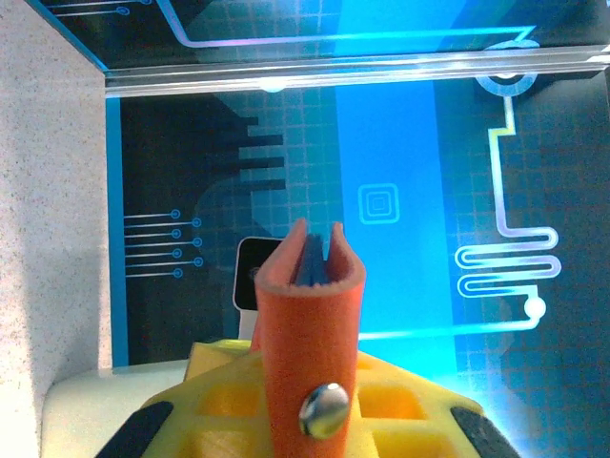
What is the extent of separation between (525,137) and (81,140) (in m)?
0.79

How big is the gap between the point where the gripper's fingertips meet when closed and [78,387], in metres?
0.48

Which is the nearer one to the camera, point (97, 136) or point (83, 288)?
point (83, 288)

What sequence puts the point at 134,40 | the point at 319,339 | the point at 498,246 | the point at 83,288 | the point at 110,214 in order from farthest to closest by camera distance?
the point at 498,246 > the point at 110,214 > the point at 134,40 > the point at 83,288 > the point at 319,339

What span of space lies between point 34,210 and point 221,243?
0.31 metres

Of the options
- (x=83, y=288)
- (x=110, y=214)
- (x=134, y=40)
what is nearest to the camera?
(x=83, y=288)

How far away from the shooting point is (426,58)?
69.7 centimetres

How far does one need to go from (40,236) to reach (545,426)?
886 millimetres

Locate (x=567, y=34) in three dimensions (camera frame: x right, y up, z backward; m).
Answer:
(0.475, 0.350, -0.664)

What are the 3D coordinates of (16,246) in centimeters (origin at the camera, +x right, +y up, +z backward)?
(-32.4, -2.0, -41.3)

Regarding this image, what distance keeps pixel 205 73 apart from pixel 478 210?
0.58 metres

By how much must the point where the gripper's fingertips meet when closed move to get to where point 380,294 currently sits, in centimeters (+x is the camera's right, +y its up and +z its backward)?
(14.1, -9.0, -60.5)

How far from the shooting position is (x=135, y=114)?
28.20 inches

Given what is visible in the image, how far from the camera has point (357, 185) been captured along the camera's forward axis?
0.71 meters

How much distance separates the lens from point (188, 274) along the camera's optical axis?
0.70m

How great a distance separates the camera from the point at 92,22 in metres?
0.55

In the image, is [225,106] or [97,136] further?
[225,106]

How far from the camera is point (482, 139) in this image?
0.72 meters

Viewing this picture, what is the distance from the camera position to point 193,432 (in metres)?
0.06

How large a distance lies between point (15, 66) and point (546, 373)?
37.57 inches

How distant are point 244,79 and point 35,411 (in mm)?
593

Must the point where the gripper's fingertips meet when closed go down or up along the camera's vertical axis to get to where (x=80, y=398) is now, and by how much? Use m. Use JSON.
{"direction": "down", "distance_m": 0.170}

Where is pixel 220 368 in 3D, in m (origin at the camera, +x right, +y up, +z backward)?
(-0.017, -0.029, -0.076)

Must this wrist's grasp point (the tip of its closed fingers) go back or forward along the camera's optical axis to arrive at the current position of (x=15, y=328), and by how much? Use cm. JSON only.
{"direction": "forward", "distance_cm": 31.0}

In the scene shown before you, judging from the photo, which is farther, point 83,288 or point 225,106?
point 225,106

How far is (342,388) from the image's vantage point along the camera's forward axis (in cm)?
4.9

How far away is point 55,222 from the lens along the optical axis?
0.48 metres
